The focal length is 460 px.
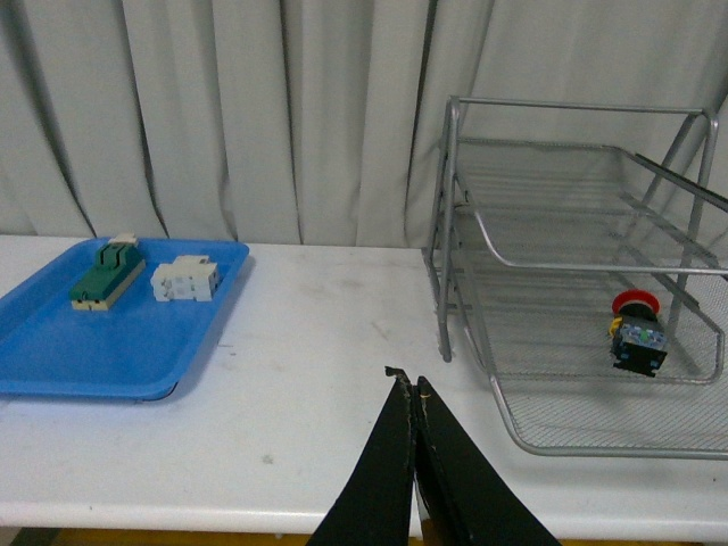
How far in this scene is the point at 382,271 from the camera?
0.701 meters

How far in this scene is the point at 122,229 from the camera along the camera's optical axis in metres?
0.733

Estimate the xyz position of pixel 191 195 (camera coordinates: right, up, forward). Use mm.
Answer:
(-266, 131, 700)

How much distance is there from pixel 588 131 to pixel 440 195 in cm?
22.1

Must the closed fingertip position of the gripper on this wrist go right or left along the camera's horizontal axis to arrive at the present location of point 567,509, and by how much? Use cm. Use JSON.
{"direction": "right", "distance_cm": 15.3}

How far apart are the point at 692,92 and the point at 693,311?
0.325 meters

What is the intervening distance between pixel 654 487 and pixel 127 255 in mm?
681

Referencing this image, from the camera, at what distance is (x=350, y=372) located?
49.8 cm

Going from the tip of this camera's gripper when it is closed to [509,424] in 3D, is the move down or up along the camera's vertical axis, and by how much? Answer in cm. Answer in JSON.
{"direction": "down", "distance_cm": 8.1}

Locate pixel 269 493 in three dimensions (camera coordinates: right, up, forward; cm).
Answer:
(-7.6, -17.2, 36.4)

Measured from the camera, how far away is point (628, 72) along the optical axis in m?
0.595

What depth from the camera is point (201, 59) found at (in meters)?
0.590

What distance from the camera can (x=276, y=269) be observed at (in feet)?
2.295

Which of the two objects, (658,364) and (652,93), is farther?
(652,93)

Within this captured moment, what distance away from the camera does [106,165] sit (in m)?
0.675

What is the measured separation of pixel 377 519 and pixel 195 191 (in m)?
0.706

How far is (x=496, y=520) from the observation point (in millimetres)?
62

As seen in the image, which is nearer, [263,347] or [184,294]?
[263,347]

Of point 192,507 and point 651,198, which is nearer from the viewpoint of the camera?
point 192,507

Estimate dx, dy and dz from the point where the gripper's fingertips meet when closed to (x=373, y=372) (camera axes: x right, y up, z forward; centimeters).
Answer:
(0.2, -8.0, 39.7)

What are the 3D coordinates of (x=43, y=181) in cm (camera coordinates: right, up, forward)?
(-49.2, 15.1, 69.1)

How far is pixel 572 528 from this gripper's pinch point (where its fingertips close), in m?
0.334

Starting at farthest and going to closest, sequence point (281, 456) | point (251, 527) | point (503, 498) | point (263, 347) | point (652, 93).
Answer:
point (652, 93) → point (263, 347) → point (281, 456) → point (251, 527) → point (503, 498)

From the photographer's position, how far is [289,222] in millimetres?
723

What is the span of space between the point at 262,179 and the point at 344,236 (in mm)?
158

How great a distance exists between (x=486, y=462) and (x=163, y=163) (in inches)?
27.84

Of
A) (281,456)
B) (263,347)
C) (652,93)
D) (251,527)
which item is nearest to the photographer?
(251,527)
